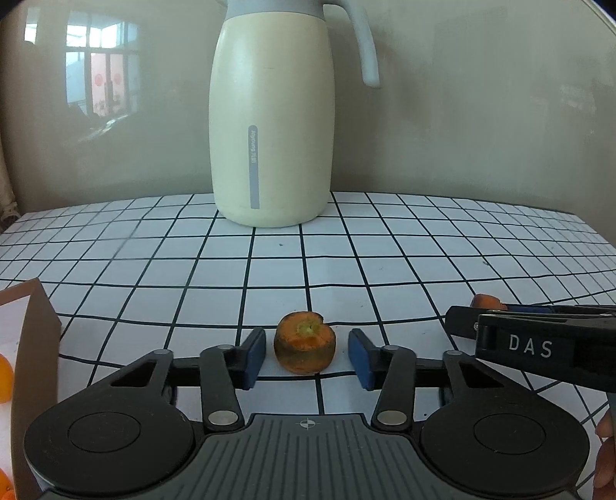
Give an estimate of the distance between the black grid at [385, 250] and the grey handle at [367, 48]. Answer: 7.7 in
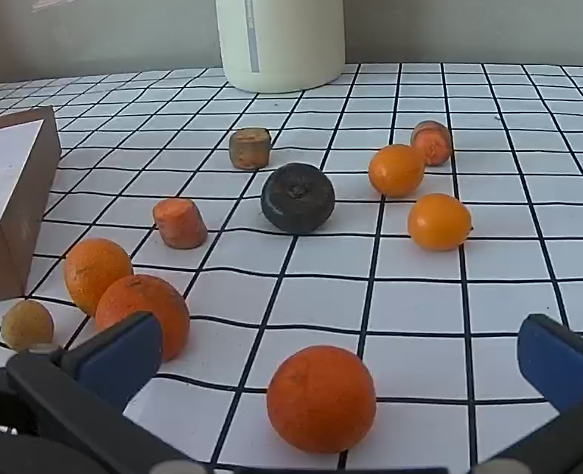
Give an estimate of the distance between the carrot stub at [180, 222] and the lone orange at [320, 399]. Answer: 6.4 in
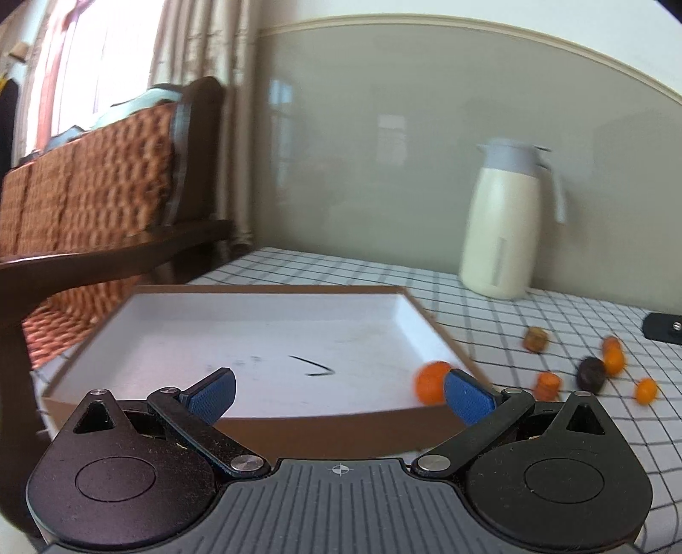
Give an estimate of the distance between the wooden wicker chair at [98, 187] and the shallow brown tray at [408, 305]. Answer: 30.1 in
